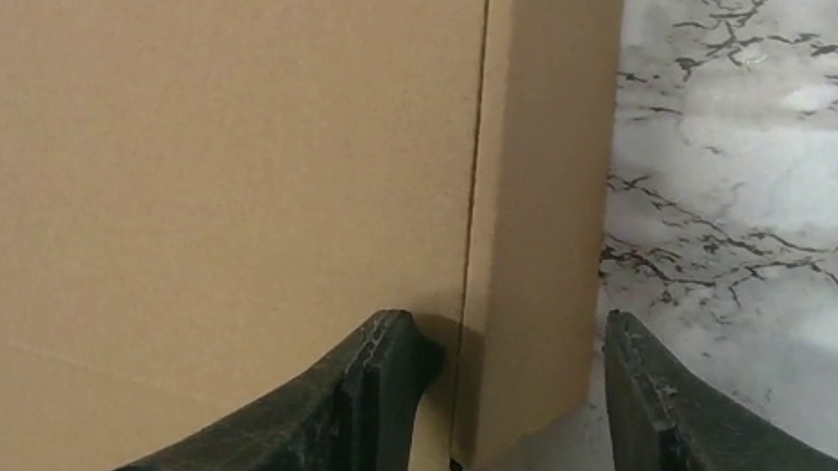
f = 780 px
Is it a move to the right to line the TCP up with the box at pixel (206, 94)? no
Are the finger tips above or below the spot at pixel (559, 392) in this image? above
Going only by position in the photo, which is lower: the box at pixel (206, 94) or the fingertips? the fingertips
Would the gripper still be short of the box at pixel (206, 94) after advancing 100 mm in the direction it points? no
